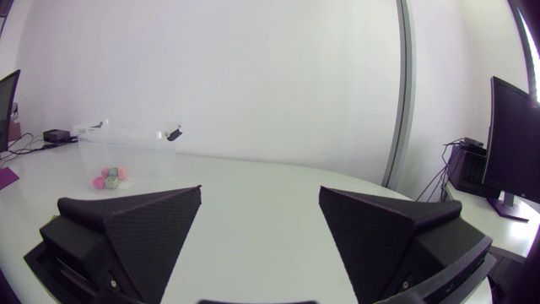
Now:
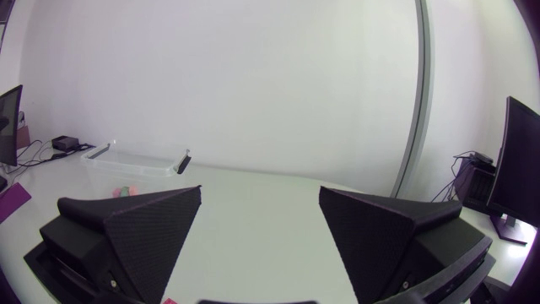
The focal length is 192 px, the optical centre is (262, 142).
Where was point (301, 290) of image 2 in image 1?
[299, 259]
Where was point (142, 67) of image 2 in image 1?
[136, 58]
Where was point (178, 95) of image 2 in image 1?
[170, 85]
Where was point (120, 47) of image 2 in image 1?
[116, 40]
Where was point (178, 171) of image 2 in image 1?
[168, 137]
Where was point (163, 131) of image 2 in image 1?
[154, 120]
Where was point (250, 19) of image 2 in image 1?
[241, 13]
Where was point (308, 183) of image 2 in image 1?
[300, 172]
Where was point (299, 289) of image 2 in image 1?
[297, 258]
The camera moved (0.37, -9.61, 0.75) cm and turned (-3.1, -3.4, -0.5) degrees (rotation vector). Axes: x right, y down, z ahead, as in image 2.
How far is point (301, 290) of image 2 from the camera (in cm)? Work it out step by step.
Match in image 1: (299, 259)
Lens distortion: too large to triangulate
Depth by eye ≈ 28.3 cm
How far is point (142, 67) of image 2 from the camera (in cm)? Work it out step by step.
Match in image 1: (136, 58)
Lens distortion: too large to triangulate
Depth by eye ≈ 70.4 cm
